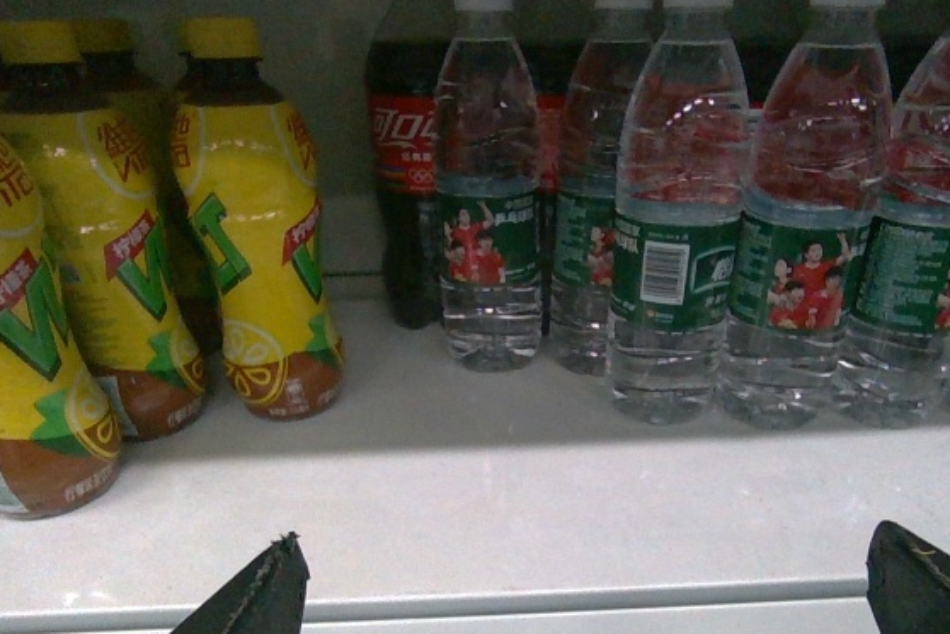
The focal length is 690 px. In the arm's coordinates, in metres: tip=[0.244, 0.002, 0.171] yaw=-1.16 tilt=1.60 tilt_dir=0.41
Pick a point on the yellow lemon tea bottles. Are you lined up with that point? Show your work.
Yellow lemon tea bottles: pixel (251, 227)
Spot straight below the gripper: below the image
Error right in the image ~ -0.140 m
Error up in the image ~ 0.258 m
Image right, in the arm's axes = (cos(yaw), sin(yaw)) = (cos(-1.16), sin(-1.16)) = (0.399, -0.917)
Image up, in the arm's axes = (-sin(yaw), cos(yaw)) = (0.917, 0.399)
Move = error right * image right + error up * image up = -0.140 * (0.399, -0.917) + 0.258 * (0.917, 0.399) = (0.181, 0.231) m
Goal = tip + move = (0.244, 0.002) + (0.181, 0.231) = (0.425, 0.233) m
Distance to move = sqrt(0.181**2 + 0.231**2) = 0.293 m
Lined up (within 0.02 m)? 0.293 >= 0.02, so no
